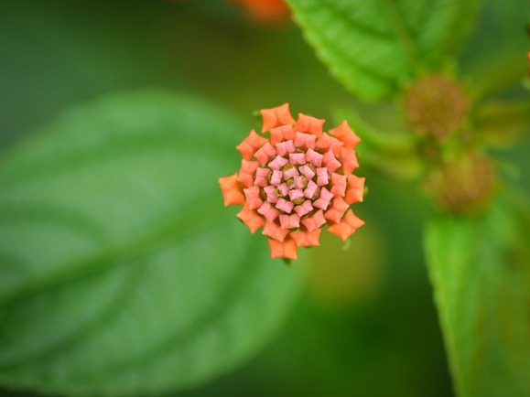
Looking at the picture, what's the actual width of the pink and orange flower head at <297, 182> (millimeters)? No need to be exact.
17 mm
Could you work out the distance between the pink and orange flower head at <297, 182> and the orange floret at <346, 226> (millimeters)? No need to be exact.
7 mm
